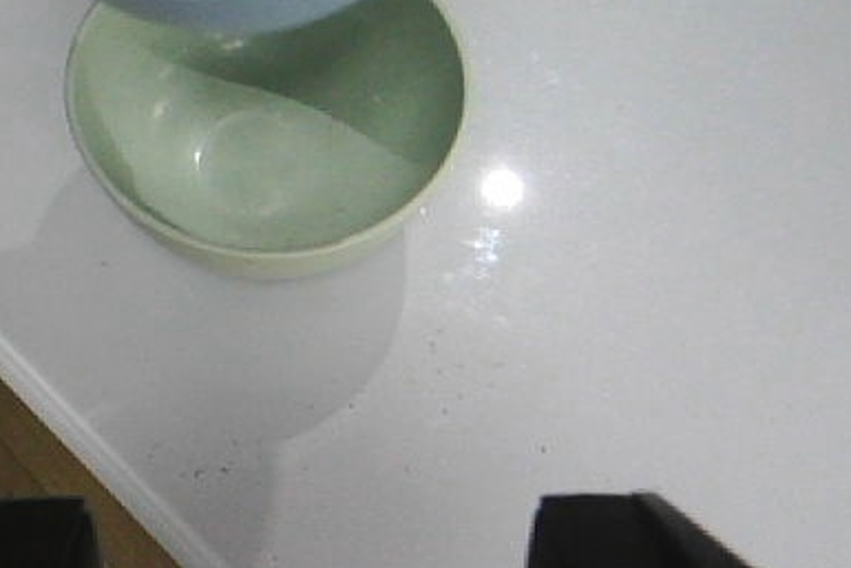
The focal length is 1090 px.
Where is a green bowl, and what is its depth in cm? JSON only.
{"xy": [268, 155], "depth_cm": 39.7}
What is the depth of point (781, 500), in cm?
36.2
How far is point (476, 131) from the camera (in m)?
0.421
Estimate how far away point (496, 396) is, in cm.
37.5
